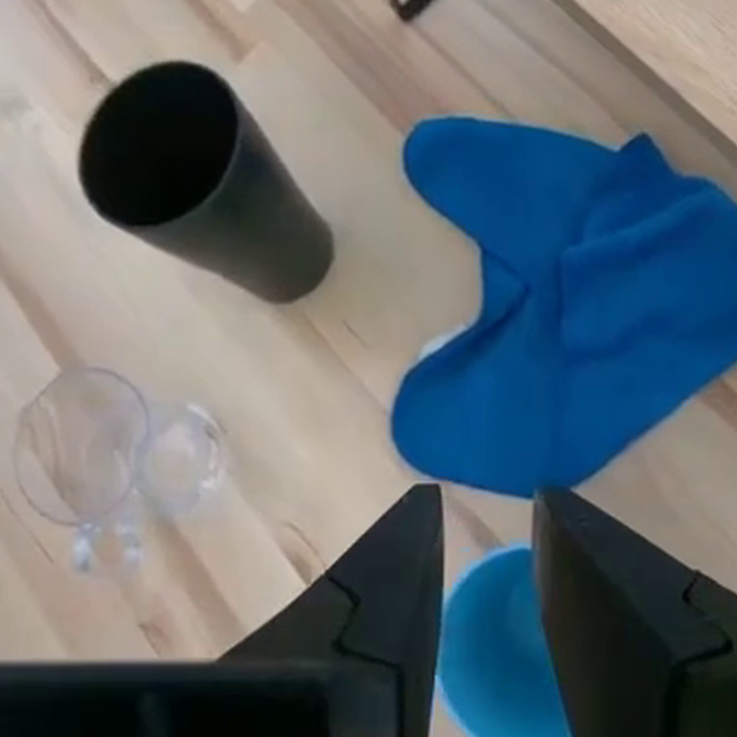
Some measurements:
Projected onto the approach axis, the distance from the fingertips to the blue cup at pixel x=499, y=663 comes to 18 cm.
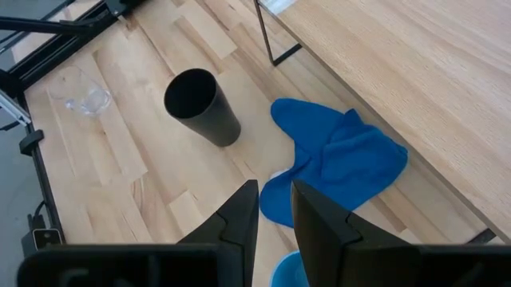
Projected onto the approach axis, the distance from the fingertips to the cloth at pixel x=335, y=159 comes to 24 cm.
